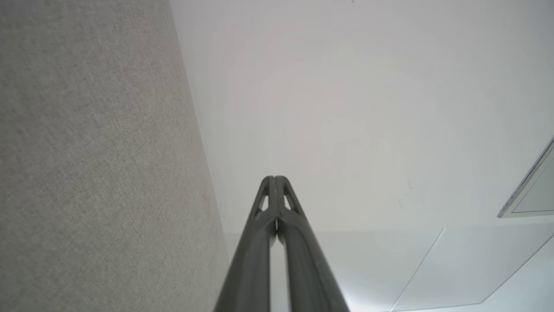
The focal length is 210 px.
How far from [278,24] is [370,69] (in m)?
0.226

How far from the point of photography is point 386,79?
487 millimetres

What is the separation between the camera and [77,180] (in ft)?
0.491

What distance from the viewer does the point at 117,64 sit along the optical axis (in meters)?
0.190

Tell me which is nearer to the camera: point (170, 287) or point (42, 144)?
point (42, 144)

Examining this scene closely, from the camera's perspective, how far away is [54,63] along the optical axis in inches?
5.25

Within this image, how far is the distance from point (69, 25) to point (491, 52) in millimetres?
693

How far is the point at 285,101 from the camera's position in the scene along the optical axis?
1.686 feet

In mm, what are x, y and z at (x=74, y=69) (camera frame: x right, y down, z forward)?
(-145, -58, 147)

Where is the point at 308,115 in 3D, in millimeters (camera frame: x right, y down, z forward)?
(82, -86, 531)

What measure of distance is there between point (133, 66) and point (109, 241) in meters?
0.165

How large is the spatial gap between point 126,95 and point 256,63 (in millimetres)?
325

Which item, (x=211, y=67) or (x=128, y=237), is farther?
(x=211, y=67)

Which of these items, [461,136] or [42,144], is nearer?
[42,144]

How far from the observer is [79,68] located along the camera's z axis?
15.2cm

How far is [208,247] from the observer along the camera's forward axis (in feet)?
1.377

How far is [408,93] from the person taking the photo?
19.58 inches

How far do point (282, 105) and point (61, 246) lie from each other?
17.69 inches

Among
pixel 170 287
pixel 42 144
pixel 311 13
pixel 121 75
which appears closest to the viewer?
pixel 42 144

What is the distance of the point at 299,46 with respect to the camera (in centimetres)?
45.7

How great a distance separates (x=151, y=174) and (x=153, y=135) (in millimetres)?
44

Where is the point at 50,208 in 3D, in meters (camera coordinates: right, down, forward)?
(-0.145, 0.038, 0.131)

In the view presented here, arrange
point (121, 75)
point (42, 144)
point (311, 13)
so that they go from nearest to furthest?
point (42, 144) → point (121, 75) → point (311, 13)
